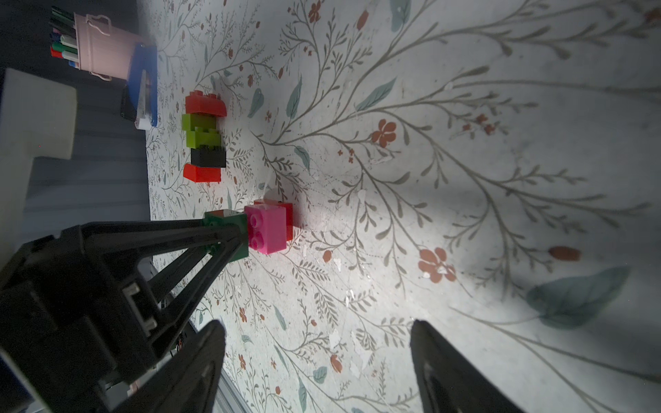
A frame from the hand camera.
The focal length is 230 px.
Please check if the fingers are aligned to the pink brick at x=267, y=217 within 30 millimetres. Write 1 for yes and 0 for no.
=> 0
If the gripper moves 50 millimetres in the direction it points, is it still short of the pink brick at x=267, y=217, or not? Write 1 for yes and 0 for no.
=> 1
